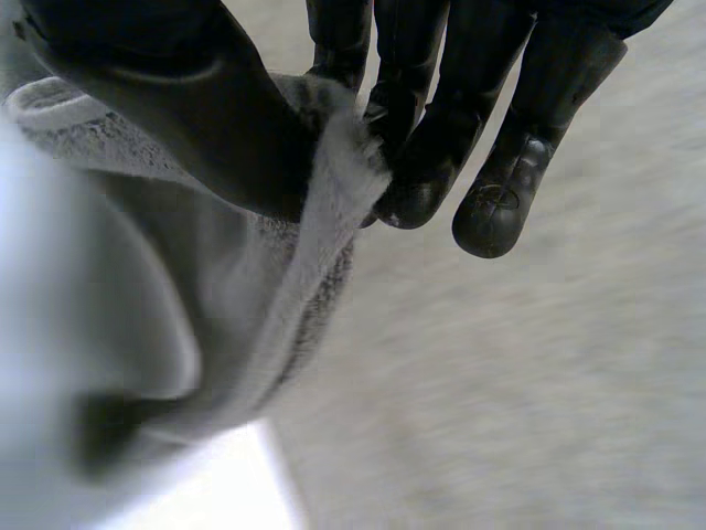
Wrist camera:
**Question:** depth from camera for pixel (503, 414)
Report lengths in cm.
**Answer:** 45.9 cm

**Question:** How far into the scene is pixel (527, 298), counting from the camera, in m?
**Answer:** 0.469 m

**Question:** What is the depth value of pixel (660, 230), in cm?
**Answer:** 44.5 cm

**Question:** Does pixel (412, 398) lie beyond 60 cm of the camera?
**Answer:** no

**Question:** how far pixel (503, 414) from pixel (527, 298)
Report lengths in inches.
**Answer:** 5.0 in

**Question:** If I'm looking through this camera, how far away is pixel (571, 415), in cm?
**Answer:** 44.2 cm

